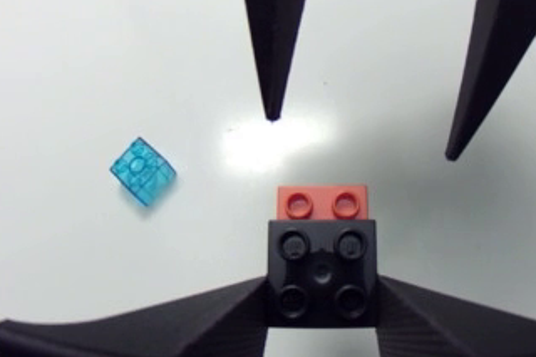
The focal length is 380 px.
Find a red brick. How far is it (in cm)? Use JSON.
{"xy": [322, 203], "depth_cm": 13.5}
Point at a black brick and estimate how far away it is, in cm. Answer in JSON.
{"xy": [324, 267], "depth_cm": 11.1}
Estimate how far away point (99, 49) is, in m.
0.30
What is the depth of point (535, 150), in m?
0.25
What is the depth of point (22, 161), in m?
0.25
